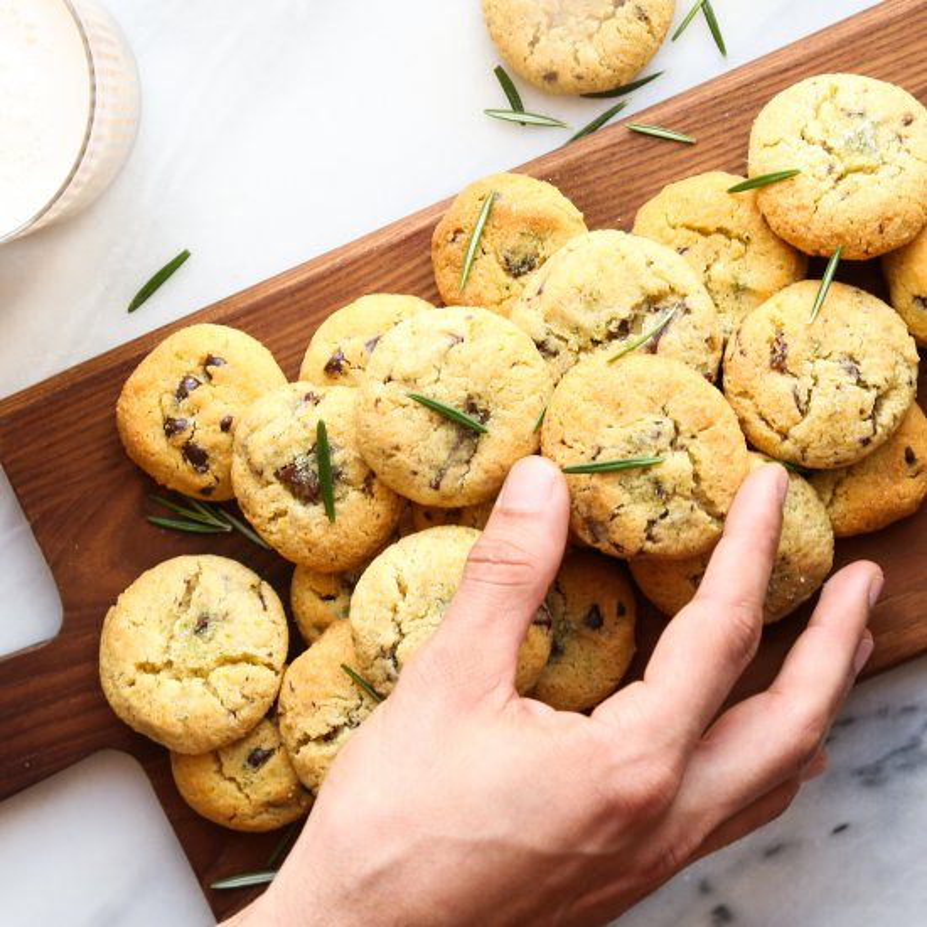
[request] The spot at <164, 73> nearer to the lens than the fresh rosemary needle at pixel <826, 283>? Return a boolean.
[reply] False
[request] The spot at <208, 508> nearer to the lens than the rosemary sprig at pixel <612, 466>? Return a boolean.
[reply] False
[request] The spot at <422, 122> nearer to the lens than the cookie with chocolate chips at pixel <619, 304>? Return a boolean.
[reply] False
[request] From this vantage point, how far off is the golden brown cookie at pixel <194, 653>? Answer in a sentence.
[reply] The golden brown cookie at pixel <194, 653> sits 20.2 in from the camera.
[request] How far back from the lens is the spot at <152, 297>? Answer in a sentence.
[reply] Relative to the camera, the spot at <152, 297> sits at a depth of 22.7 in.
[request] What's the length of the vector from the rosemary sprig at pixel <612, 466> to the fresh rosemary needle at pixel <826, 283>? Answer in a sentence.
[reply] A straight line from the rosemary sprig at pixel <612, 466> to the fresh rosemary needle at pixel <826, 283> would be 3.1 in long.
